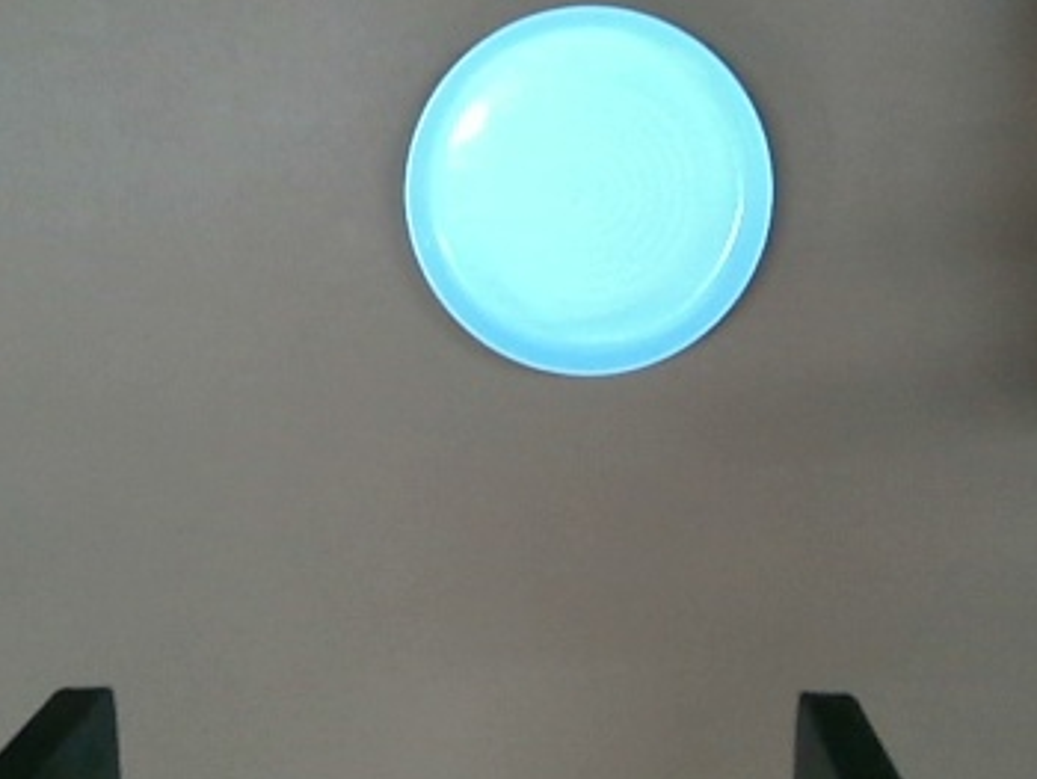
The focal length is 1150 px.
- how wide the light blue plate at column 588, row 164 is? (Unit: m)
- Just about 0.186 m.
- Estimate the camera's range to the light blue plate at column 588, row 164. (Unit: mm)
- It's roughly 590 mm from the lens.
